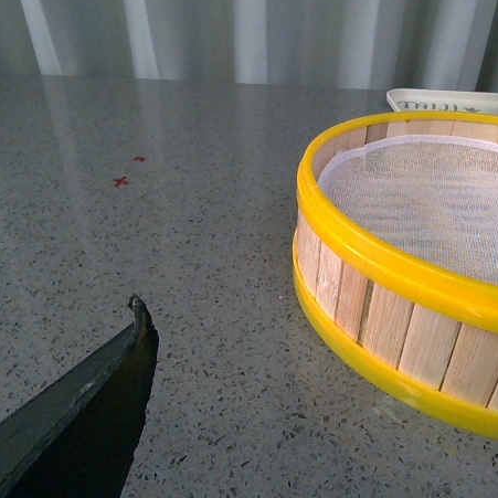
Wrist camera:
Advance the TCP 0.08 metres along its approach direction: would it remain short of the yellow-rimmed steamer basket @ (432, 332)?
No
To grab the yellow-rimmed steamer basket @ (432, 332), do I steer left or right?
Right
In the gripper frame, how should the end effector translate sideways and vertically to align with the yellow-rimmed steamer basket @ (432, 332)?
Right by 0.041 metres, down by 0.043 metres
